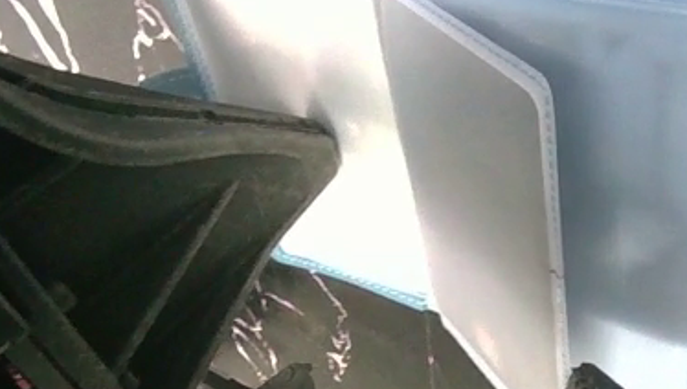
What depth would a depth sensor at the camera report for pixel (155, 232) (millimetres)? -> 156 mm
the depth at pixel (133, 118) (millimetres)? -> 149 mm
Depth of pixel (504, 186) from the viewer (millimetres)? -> 149 mm
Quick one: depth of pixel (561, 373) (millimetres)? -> 162 mm
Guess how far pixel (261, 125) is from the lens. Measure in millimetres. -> 176 mm
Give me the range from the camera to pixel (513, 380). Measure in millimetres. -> 179 mm
